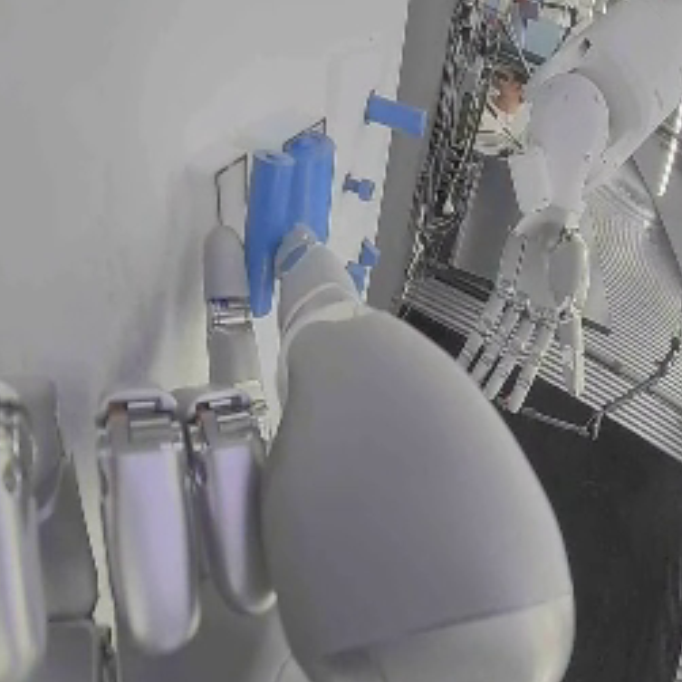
Q1. Please tell me whether the point at (137, 376) or the point at (17, 156) is farther from the camera.
A1. the point at (137, 376)

Q2. Give me the depth of the point at (91, 357).
A2. ~9.7 centimetres

Q3. What is the distance between the camera and the point at (313, 169)?
A3. ~14.5 centimetres

